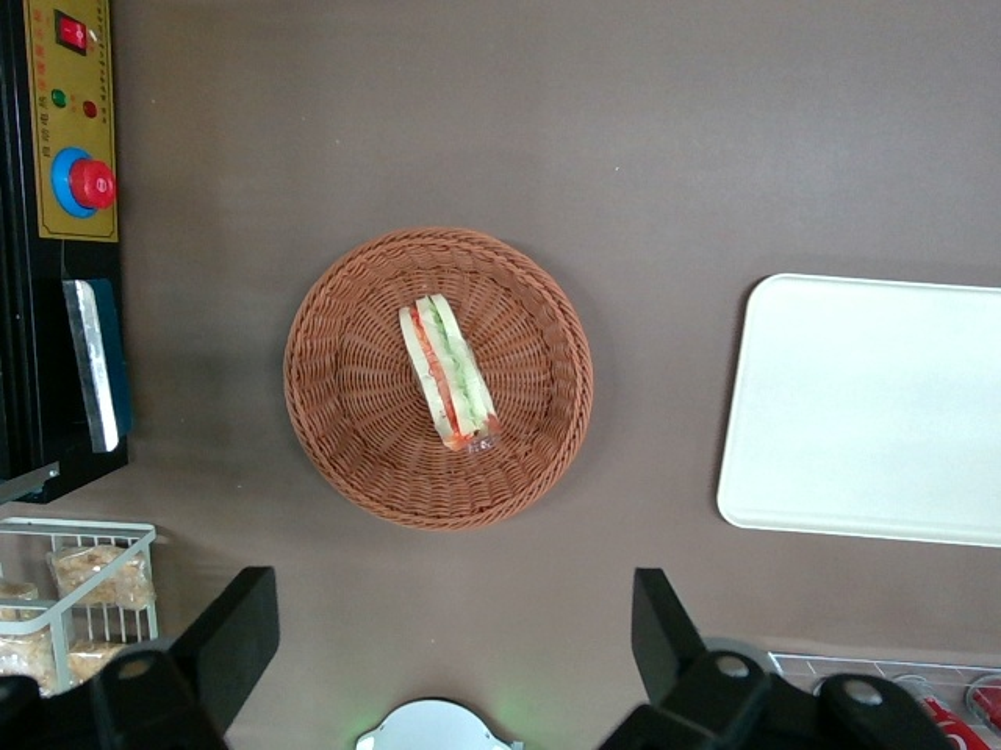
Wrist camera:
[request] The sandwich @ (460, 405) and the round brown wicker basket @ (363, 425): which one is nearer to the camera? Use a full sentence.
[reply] In the comparison between the sandwich @ (460, 405) and the round brown wicker basket @ (363, 425), the closer to the camera is the sandwich.
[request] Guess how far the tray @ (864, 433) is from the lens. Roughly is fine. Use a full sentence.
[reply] In camera coordinates, the tray @ (864, 433) has a depth of 0.61 meters.
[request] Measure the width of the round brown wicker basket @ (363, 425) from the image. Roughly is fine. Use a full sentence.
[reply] Measured across, the round brown wicker basket @ (363, 425) comes to 0.29 meters.
